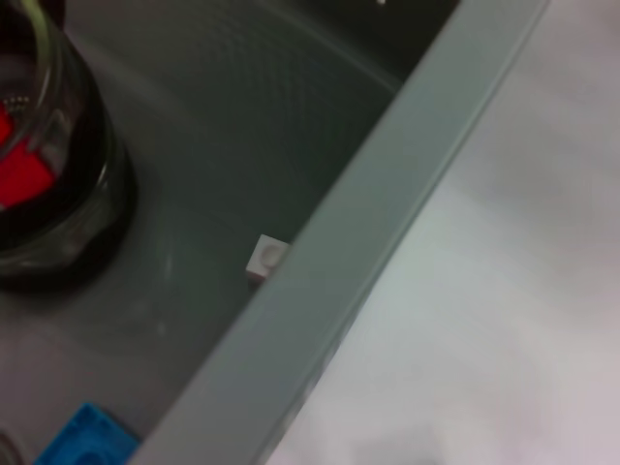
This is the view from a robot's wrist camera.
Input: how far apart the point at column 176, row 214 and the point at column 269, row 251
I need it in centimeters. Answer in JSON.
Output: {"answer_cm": 4.4}
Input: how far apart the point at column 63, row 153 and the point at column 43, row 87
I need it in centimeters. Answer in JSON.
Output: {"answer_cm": 2.4}
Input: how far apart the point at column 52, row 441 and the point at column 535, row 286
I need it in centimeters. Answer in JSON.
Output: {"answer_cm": 18.6}
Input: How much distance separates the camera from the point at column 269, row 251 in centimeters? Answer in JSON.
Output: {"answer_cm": 22.4}
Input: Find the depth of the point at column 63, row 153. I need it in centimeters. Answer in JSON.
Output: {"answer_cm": 17.6}
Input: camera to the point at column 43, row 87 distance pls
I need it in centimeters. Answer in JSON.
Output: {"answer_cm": 15.7}
